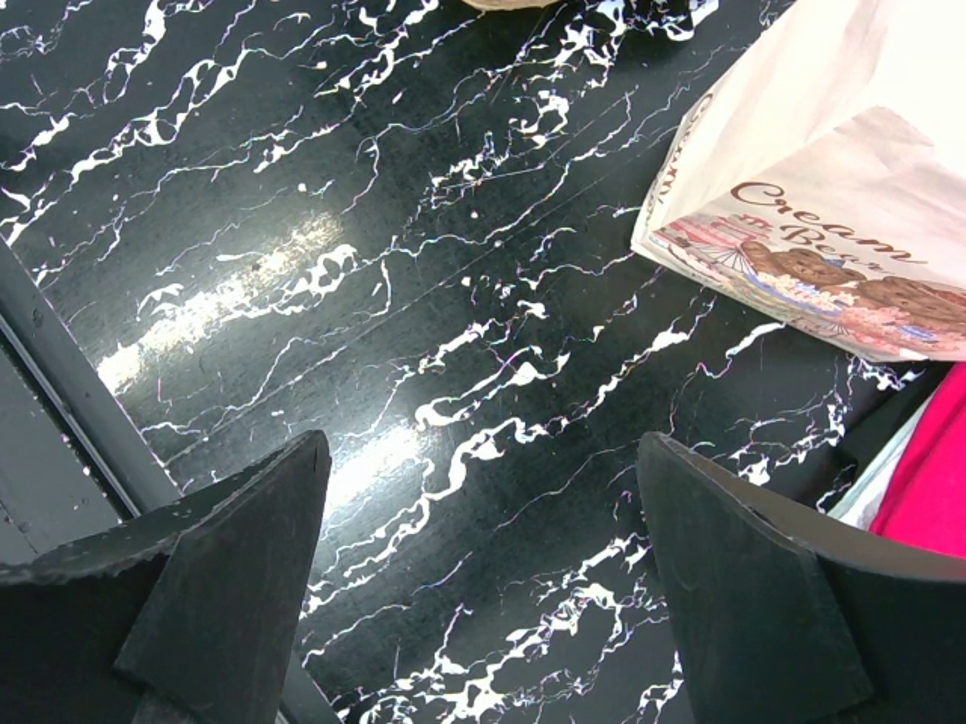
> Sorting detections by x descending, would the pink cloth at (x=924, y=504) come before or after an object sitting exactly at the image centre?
before
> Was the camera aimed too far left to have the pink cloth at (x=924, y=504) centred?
yes
